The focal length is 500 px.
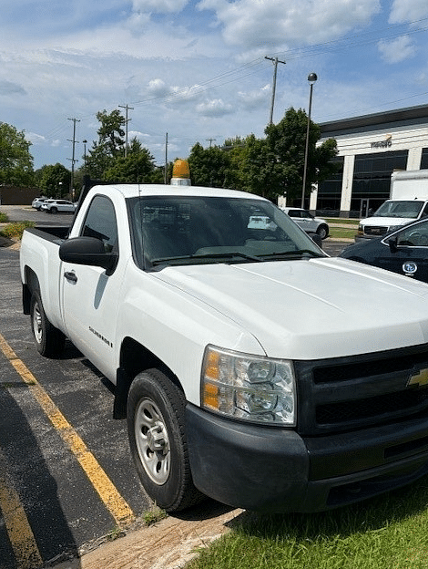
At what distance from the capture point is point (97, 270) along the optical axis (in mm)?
3600

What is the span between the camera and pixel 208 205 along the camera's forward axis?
3902 millimetres

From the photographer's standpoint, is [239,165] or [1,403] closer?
[1,403]

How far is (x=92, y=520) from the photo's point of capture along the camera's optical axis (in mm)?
2797

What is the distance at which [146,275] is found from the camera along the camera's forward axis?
119 inches

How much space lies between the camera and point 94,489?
308 centimetres

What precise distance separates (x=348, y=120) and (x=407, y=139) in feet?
24.9

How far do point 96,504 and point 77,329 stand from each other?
4.85 feet

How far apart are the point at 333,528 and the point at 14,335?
202 inches

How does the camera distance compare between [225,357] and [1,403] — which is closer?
[225,357]

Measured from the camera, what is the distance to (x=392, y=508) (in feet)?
8.93

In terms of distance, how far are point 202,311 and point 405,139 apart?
48.4 metres

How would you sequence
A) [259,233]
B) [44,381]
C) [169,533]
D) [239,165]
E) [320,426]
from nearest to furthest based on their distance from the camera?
[320,426]
[169,533]
[259,233]
[44,381]
[239,165]

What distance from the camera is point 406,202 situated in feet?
58.6

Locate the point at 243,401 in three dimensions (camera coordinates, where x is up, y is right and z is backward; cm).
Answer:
(-52, 13, -224)

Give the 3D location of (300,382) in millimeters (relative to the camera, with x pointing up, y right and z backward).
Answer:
(-426, 375, -2189)

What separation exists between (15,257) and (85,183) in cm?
1075

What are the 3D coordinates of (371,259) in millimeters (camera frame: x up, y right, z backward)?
(326, 2054, -6539)

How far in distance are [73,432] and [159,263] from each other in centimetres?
155

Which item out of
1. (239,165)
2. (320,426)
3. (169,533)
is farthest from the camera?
(239,165)

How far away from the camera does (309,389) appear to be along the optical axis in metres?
2.19

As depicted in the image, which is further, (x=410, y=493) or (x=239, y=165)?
(x=239, y=165)

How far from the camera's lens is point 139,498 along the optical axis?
3012mm
